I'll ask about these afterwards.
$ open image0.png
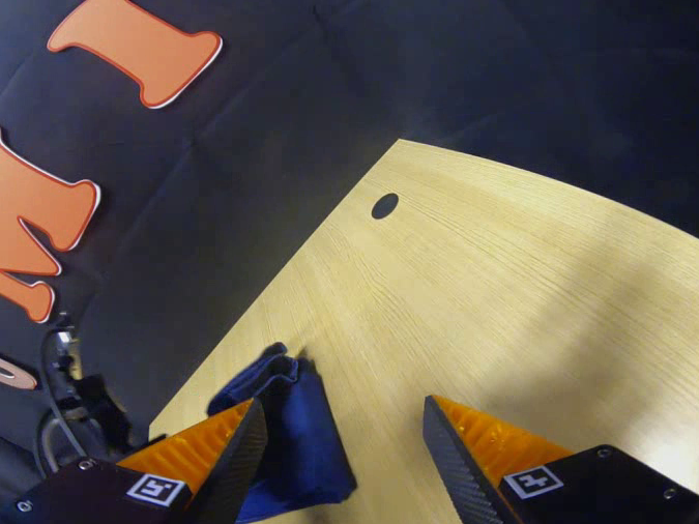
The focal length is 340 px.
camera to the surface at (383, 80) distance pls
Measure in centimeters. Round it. 53 cm
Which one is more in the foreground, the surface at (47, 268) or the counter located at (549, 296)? the counter located at (549, 296)
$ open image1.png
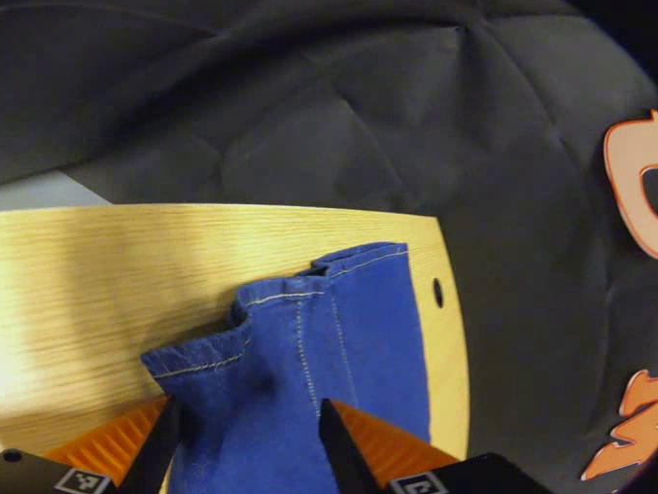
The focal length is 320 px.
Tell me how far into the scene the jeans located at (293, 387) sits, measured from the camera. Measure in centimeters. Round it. 21 cm
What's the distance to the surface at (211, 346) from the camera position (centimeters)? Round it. 15 cm
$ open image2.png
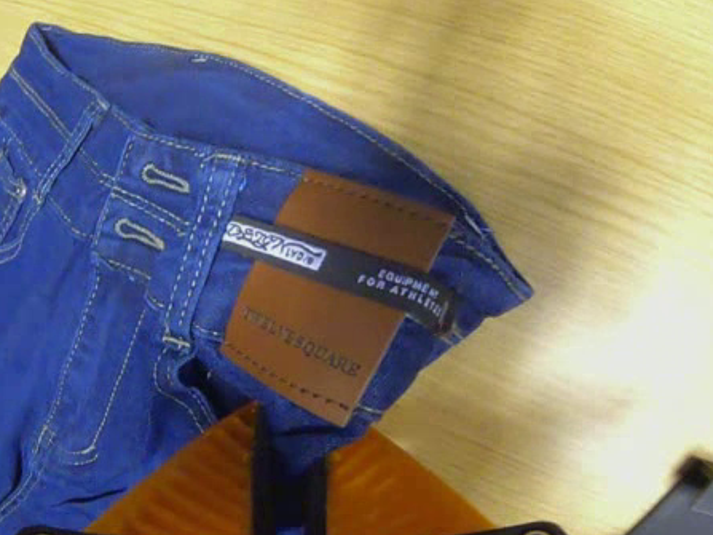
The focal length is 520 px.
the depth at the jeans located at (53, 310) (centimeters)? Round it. 17 cm
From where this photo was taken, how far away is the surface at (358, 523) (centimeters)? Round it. 9 cm
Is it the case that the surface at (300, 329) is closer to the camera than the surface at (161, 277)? yep
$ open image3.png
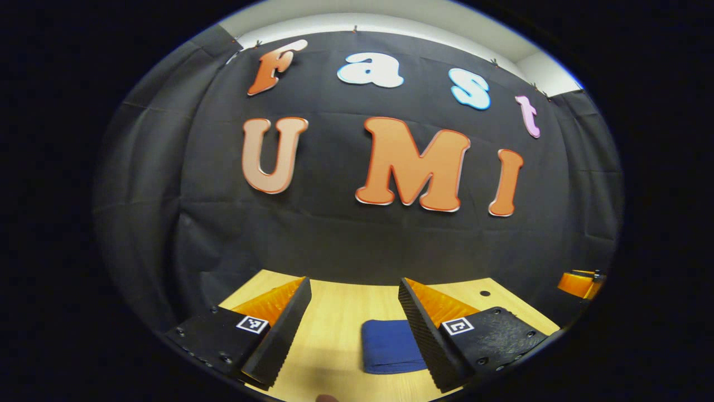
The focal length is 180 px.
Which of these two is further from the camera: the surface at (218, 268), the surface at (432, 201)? the surface at (218, 268)
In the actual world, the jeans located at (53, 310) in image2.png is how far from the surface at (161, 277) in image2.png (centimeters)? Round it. 6 cm
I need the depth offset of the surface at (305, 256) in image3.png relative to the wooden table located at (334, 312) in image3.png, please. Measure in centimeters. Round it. 10 cm
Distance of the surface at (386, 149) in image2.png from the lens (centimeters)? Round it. 14 cm
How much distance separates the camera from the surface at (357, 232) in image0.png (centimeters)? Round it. 53 cm
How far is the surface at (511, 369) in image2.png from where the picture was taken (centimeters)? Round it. 13 cm
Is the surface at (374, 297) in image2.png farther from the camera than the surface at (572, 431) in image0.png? nope
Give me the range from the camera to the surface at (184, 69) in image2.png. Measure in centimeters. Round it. 16 cm
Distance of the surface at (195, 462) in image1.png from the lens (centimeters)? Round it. 12 cm
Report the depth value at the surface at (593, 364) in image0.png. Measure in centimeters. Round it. 20 cm
